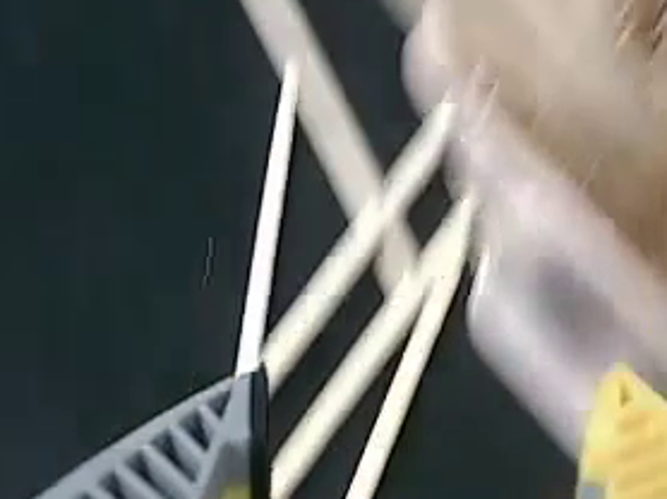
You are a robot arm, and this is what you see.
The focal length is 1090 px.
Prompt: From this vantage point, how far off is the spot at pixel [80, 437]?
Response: I'd estimate 29.0 centimetres.

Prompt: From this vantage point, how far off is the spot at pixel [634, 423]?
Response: I'd estimate 11.8 centimetres.

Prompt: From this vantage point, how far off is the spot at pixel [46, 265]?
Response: I'd estimate 30.1 centimetres.

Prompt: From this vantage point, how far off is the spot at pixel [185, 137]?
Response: I'd estimate 30.3 centimetres.

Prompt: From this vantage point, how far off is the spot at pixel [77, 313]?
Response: I'd estimate 29.7 centimetres.

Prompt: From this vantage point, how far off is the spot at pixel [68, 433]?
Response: I'd estimate 29.1 centimetres.

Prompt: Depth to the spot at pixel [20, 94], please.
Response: I'd say 31.2 centimetres.

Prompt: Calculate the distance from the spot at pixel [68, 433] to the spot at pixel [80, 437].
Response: It comes to 0.4 centimetres.

